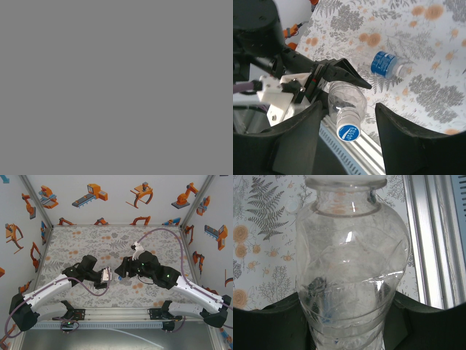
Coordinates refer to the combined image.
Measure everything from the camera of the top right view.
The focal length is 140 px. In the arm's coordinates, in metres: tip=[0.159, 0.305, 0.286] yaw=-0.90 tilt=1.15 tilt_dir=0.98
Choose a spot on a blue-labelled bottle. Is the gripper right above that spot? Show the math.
Blue-labelled bottle: at (386, 65)
Going straight down, the gripper lands at: (409, 110)
Error right in the picture: about -0.036 m
Error up in the picture: about 0.113 m
Picture right, in the arm's axes = (cos(yaw), sin(yaw)) = (cos(-0.90), sin(-0.90)) = (0.622, -0.783)
Picture up, in the arm's axes = (-sin(yaw), cos(yaw)) = (0.783, 0.622)
Move = error right * picture right + error up * picture up = -0.036 * (0.622, -0.783) + 0.113 * (0.783, 0.622) = (0.066, 0.098) m
Target = tip + move = (0.159, 0.305) + (0.066, 0.098) = (0.225, 0.403) m
Distance to move = sqrt(0.066^2 + 0.098^2) = 0.118 m
Lined up (within 0.02 m)? 0.118 >= 0.02, so no
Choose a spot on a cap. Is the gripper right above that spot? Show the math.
Cap: at (349, 131)
Going straight down, the gripper lands at: (409, 110)
Error right in the picture: about -0.017 m
Error up in the picture: about -0.030 m
Picture right, in the arm's axes = (cos(yaw), sin(yaw)) = (cos(-0.90), sin(-0.90)) = (0.622, -0.783)
Picture up, in the arm's axes = (-sin(yaw), cos(yaw)) = (0.783, 0.622)
Move = error right * picture right + error up * picture up = -0.017 * (0.622, -0.783) + (-0.030) * (0.783, 0.622) = (-0.034, -0.005) m
Target = tip + move = (0.159, 0.305) + (-0.034, -0.005) = (0.125, 0.300) m
Distance to move = sqrt((-0.034)^2 + (-0.005)^2) = 0.034 m
Lined up (within 0.02 m)? 0.034 >= 0.02, so no
